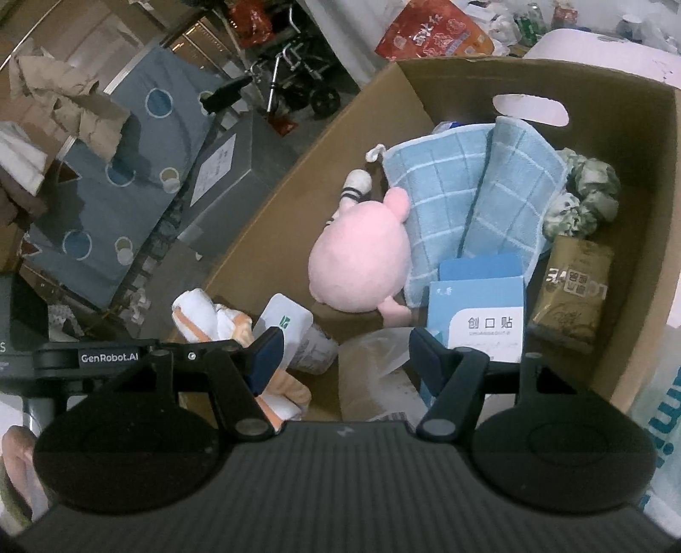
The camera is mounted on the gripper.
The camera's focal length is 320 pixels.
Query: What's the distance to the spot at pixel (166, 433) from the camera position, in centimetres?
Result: The camera sees the spot at pixel (166, 433) at a depth of 4.9 centimetres.
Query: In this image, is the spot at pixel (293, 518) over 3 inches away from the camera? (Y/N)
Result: N
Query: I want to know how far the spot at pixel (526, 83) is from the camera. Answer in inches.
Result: The depth of the spot at pixel (526, 83) is 8.6 inches.
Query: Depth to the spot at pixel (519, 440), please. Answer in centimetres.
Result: From where the picture was taken, the spot at pixel (519, 440) is about 4.9 centimetres away.
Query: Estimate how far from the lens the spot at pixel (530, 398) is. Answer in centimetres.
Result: In this image, the depth of the spot at pixel (530, 398) is roughly 6.3 centimetres.
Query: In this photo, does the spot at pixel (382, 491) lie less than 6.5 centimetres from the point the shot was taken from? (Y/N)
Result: Y
